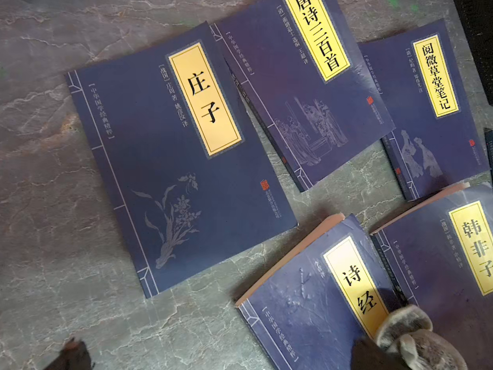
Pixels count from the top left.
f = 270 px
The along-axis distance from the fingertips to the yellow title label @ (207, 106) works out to 17.9 centimetres.
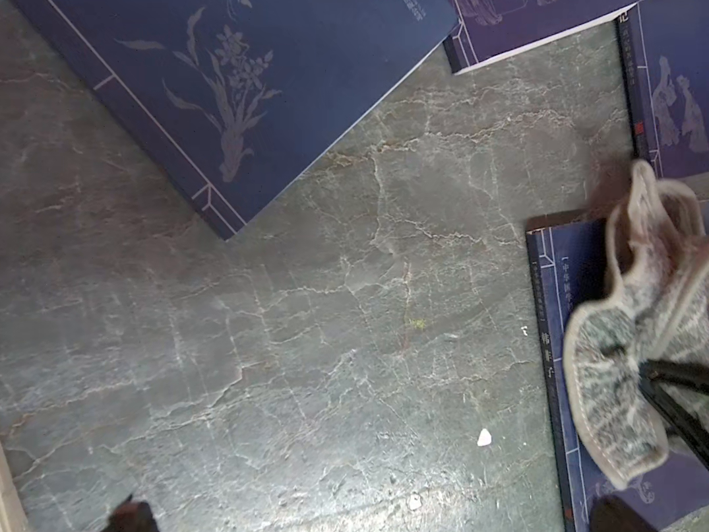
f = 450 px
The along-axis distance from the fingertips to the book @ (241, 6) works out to 14.1 centimetres.
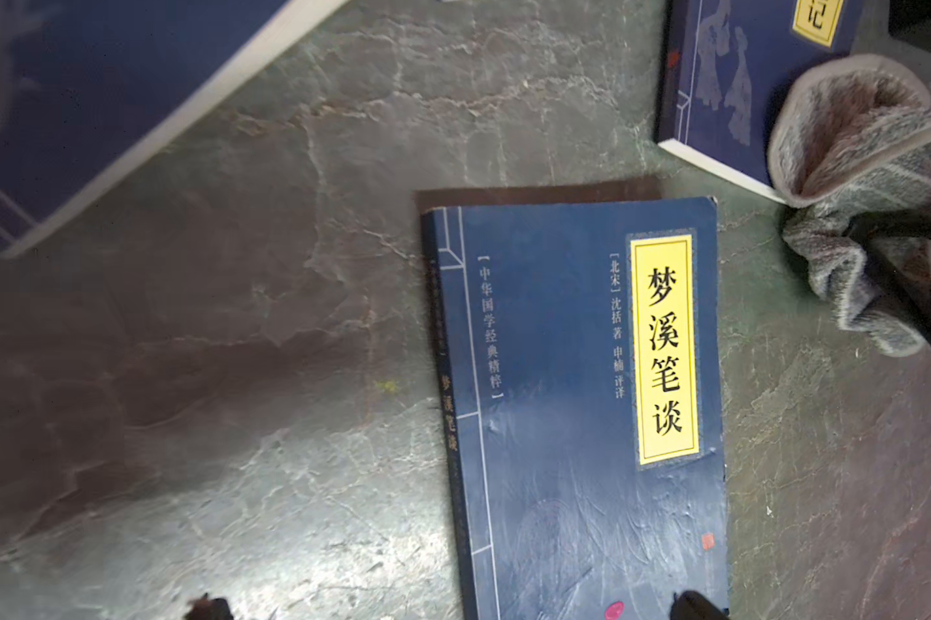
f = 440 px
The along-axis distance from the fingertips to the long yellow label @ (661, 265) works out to 12.8 centimetres.
